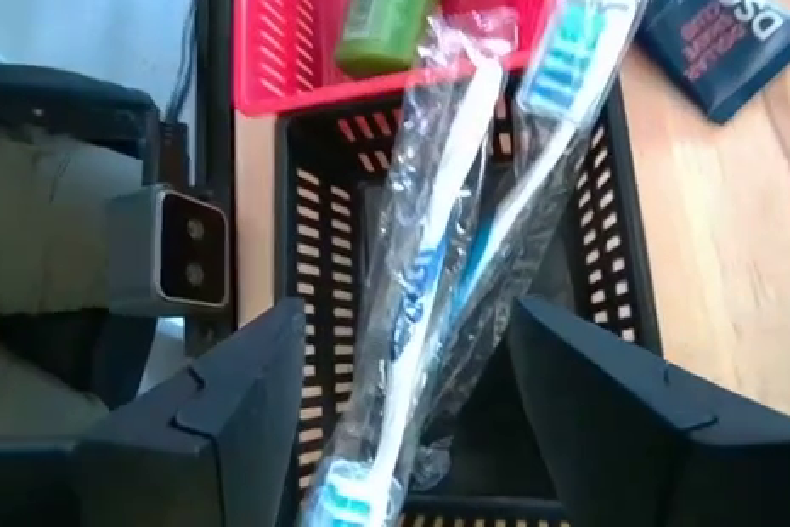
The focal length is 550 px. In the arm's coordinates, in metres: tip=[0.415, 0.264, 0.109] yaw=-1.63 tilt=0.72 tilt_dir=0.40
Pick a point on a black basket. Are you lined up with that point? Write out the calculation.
Black basket: pixel (337, 138)
Spot straight below the gripper: (485, 337)
Offset right in the picture ≈ -0.048 m
Offset up in the picture ≈ 0.073 m
Picture right, in the arm's axes = (cos(yaw), sin(yaw)) = (cos(-1.63), sin(-1.63)) = (-0.059, -0.998)
Picture up, in the arm's axes = (-sin(yaw), cos(yaw)) = (0.998, -0.059)
Move = offset right · picture right + offset up · picture up = -0.048 · (-0.059, -0.998) + 0.073 · (0.998, -0.059) = (0.076, 0.044) m
Target = tip + move = (0.415, 0.264) + (0.076, 0.044) = (0.491, 0.308) m
Distance to move = √(0.076² + 0.044²) = 0.088 m
Lined up (within 0.02 m)? 0.088 ≥ 0.02, so no
